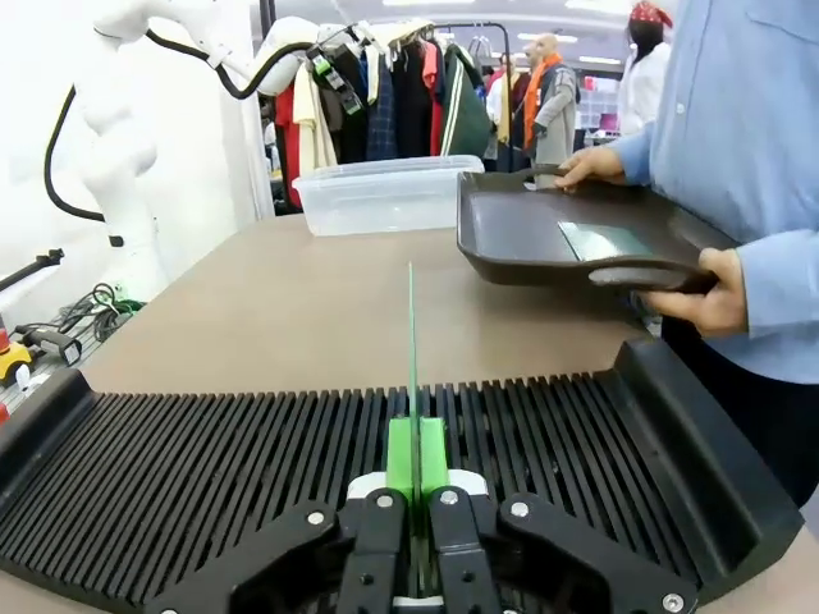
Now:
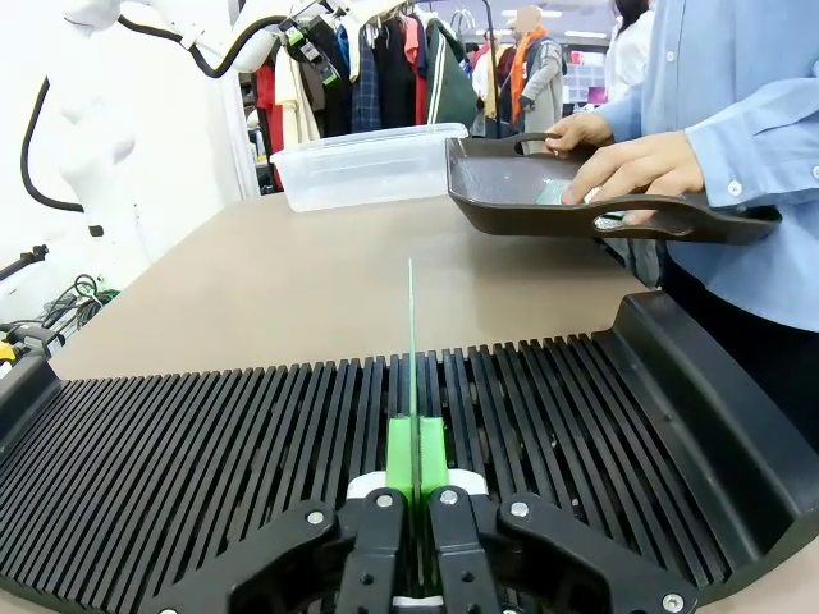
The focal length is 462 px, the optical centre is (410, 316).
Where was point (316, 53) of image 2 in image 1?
[341, 82]
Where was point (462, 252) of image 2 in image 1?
[471, 288]
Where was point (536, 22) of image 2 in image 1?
[552, 49]
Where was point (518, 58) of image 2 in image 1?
[533, 84]
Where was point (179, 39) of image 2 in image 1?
[206, 57]
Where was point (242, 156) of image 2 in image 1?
[258, 173]
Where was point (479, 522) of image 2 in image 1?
on the gripper
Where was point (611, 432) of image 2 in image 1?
[605, 462]
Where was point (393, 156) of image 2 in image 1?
[411, 187]
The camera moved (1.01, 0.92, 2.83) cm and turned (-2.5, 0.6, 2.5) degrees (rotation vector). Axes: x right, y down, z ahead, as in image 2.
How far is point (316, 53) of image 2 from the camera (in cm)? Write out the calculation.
In image 1: (341, 82)
Lens distortion: too large to triangulate
Depth by eye ≈ 70.4 cm
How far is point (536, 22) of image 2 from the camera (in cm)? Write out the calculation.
In image 1: (552, 49)
Lens distortion: too large to triangulate
Depth by eye ≈ 272.6 cm
